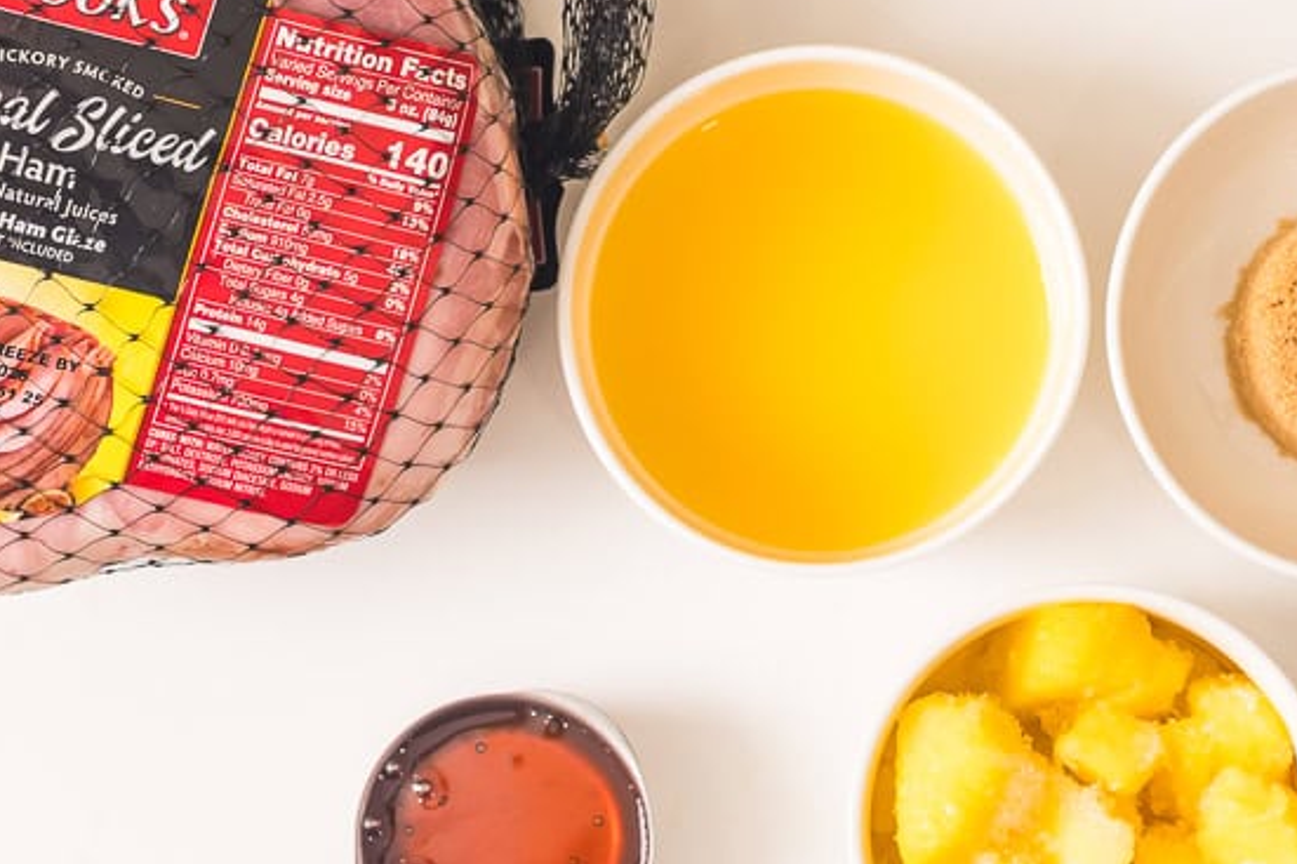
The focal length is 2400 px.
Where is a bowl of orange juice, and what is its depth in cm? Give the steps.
Location: (820, 311)
Edge pixels: (561, 304), (1086, 311)
Size in the image = sqrt((1086 - 561)^2 + (311 - 304)^2) = 525 px
True size: about 10.8 cm
Depth = focal length * true size / size in the image = 2400 * 10.8 / 525 = 49.4 cm
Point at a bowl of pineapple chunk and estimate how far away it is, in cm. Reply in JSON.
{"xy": [1102, 827], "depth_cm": 46.6}
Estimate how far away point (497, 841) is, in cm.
50.0
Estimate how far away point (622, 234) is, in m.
0.50
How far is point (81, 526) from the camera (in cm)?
46.8
